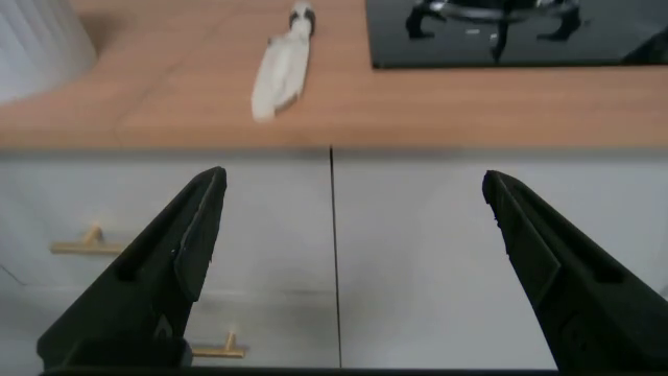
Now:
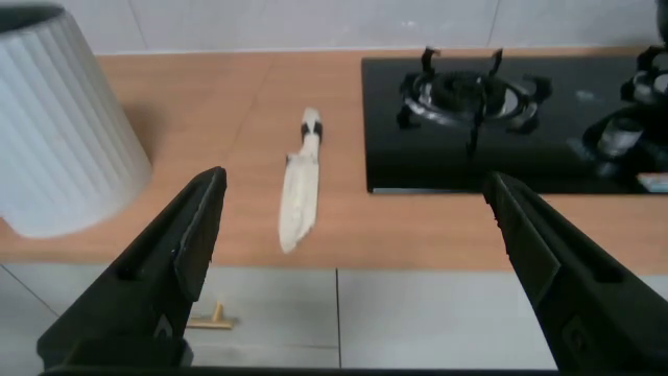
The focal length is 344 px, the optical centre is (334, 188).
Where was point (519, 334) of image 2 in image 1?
hidden
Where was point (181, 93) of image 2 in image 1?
[150, 5]
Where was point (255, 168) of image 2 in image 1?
[228, 54]
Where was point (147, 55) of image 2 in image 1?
out of view
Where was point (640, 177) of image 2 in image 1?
out of view
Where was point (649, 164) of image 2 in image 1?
out of view
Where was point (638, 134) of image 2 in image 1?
out of view
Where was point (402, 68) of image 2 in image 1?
out of view
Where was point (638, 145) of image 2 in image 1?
out of view
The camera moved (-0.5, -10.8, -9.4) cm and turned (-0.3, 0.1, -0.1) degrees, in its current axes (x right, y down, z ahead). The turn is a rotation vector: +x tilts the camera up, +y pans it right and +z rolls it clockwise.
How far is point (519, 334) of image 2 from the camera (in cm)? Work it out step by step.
Match in image 1: hidden, so can't triangulate
Depth by eye ~ 45.1 cm
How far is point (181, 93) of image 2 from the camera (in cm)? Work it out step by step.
Match in image 1: (150, 5)
Lens distortion: small
Without the rotation = (150, 5) rotated by (0.3, -0.1, 0.1) degrees = (149, 2)
Disparity in y = 2 - 93 = -91 px
Pixels from centre = 2 - 188 = -186 px
Depth = (focal length * move down - pixels from centre * move ahead) / disparity = (344 * (-10.8) - (-186) * (-9.4)) / (-91) = (-3715.2 - 1748.4) / (-91) = -5463.6 / (-91) = 60.0 cm
